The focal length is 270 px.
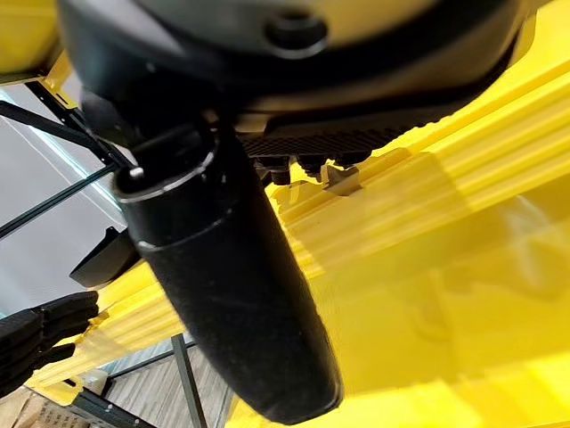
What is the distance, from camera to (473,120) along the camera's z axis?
0.415ft

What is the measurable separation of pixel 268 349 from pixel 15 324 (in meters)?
0.282

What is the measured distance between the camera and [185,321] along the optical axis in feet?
0.207

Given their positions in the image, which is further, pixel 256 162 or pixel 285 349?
pixel 256 162

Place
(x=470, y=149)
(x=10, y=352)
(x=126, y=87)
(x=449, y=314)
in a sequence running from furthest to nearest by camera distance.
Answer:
1. (x=449, y=314)
2. (x=10, y=352)
3. (x=470, y=149)
4. (x=126, y=87)

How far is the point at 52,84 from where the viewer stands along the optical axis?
594mm

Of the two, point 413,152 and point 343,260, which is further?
point 343,260

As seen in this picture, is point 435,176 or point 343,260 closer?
point 435,176

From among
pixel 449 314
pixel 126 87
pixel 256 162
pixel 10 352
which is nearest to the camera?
pixel 126 87

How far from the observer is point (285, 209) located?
170 millimetres

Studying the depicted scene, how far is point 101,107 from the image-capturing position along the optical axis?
53 millimetres

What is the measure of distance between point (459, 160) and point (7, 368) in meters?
0.352

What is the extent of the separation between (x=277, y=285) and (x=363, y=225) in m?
0.113

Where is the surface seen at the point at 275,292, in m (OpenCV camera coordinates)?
(-0.003, 0.016, 0.061)

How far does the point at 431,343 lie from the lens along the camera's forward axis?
405mm

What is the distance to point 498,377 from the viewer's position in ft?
1.090

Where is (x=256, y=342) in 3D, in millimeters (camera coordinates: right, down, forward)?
(-7, 29, 65)

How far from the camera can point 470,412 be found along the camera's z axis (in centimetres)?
32.5

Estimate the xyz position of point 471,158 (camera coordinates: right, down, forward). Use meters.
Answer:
(0.089, -0.031, 0.132)

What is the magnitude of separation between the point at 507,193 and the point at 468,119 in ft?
0.152

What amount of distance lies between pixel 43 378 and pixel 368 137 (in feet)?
1.773

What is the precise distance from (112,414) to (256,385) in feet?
1.769

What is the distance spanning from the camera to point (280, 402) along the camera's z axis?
7.6 cm
